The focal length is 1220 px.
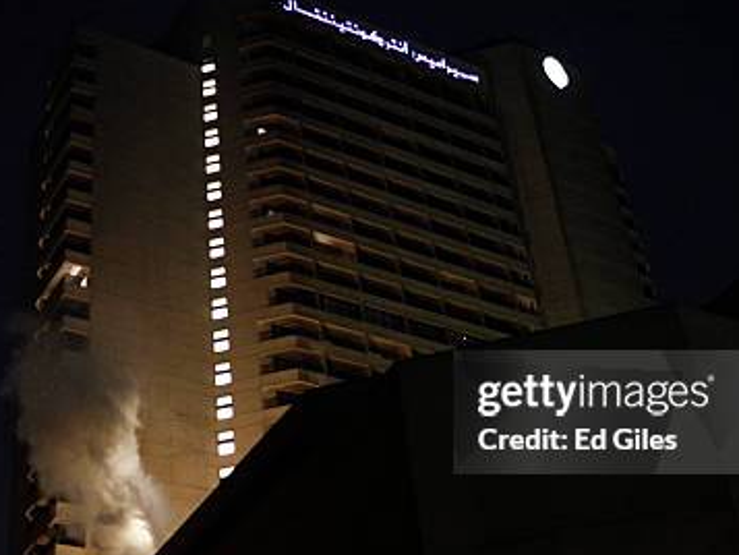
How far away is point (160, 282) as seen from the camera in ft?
224

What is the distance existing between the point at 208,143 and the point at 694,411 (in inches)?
2178

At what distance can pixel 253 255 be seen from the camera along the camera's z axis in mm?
70786

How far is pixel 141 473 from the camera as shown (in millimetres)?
60413

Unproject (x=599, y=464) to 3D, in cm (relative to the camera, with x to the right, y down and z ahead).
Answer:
(469, 382, 2497)

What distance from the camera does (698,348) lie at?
26269 mm

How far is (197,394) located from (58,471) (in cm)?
838

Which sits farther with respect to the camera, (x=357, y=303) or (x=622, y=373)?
(x=357, y=303)

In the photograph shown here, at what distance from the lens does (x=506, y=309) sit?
254 feet

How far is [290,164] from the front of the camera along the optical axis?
74494mm

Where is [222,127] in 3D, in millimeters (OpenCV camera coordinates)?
(-9406, -9601, 77555)

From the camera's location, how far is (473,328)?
244 ft

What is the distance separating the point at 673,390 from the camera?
26.0 m

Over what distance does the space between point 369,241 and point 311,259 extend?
510 centimetres

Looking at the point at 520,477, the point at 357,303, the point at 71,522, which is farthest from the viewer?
the point at 357,303

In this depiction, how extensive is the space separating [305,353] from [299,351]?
1.43 feet

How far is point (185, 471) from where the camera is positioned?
62.1m

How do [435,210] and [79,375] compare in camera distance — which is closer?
[79,375]

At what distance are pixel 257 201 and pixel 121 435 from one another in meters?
18.8

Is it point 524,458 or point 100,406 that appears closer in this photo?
point 524,458

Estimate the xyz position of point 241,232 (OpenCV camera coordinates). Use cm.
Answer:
(-761, -264, 7188)

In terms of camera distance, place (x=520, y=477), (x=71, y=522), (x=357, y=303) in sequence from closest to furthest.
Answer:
(x=520, y=477) < (x=71, y=522) < (x=357, y=303)

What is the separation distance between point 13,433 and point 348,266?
70.9ft
